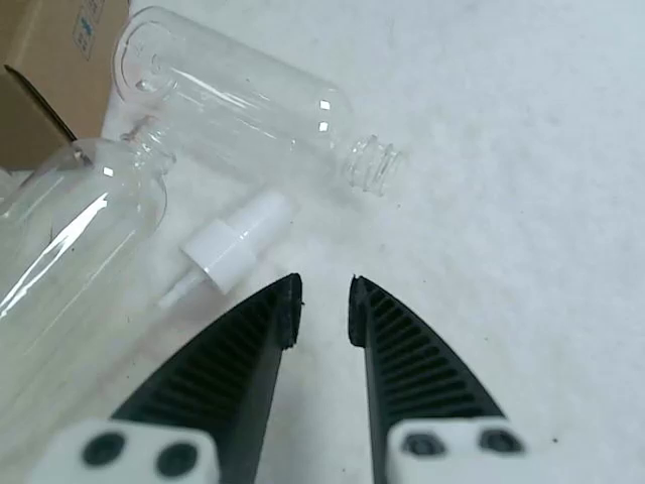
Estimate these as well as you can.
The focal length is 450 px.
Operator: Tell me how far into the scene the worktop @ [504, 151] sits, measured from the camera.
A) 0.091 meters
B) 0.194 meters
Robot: B)
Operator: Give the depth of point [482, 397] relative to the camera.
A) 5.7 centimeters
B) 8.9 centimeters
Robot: B)
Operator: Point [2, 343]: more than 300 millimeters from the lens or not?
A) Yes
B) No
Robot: B)
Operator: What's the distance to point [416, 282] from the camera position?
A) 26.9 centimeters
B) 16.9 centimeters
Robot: B)
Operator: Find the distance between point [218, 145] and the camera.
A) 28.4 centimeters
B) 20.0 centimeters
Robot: B)
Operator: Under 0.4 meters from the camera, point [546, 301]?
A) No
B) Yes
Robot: B)
